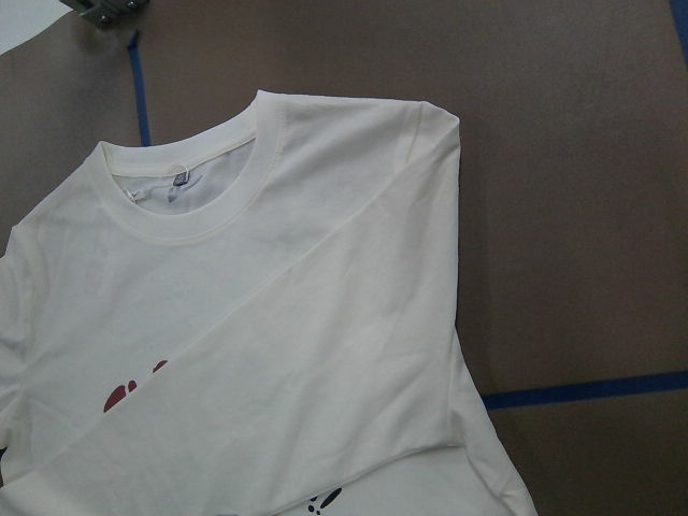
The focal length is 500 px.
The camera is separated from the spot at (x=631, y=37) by 30 centimeters.
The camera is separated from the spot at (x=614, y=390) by 29 centimeters.
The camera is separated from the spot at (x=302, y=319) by 37 centimeters.
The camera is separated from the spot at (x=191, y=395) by 40 centimeters.
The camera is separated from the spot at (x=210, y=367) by 39 centimeters.
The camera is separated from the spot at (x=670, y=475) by 28 centimeters.
